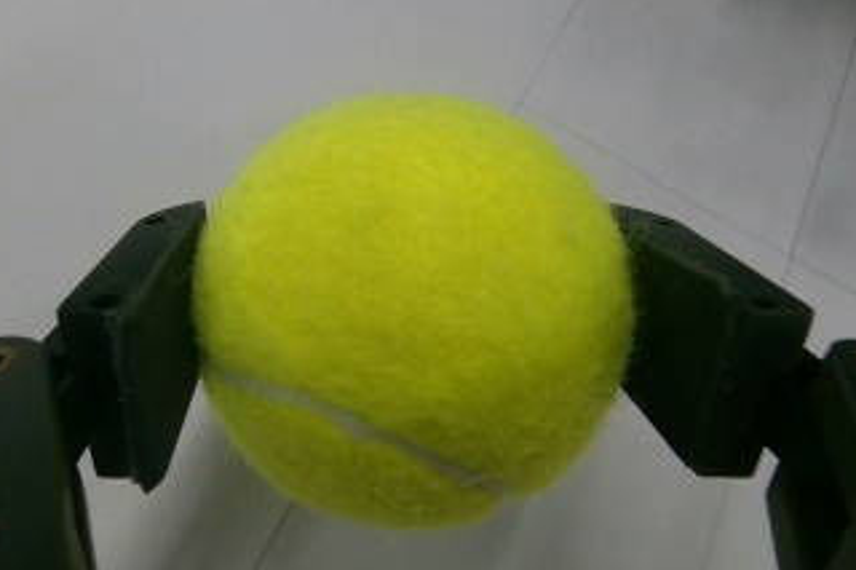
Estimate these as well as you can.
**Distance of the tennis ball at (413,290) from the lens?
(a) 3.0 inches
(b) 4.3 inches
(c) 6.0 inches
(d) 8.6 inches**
a

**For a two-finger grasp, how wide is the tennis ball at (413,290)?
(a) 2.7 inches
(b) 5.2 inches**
a

